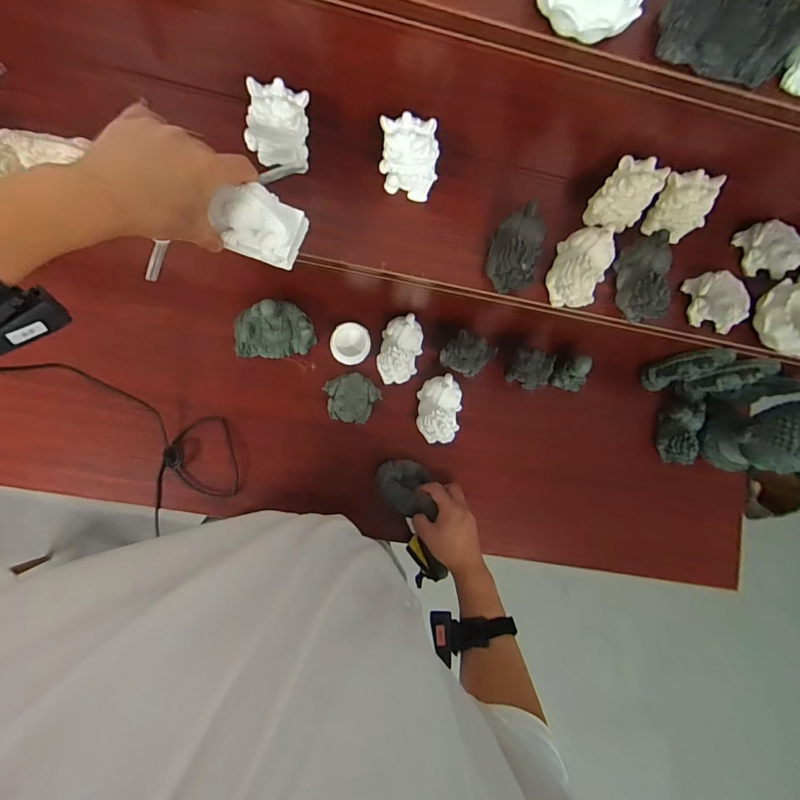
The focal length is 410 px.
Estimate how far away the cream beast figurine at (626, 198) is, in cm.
56.6
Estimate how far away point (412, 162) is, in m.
0.51
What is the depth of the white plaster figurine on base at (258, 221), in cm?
44.3
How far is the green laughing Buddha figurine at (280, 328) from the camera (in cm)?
68.4
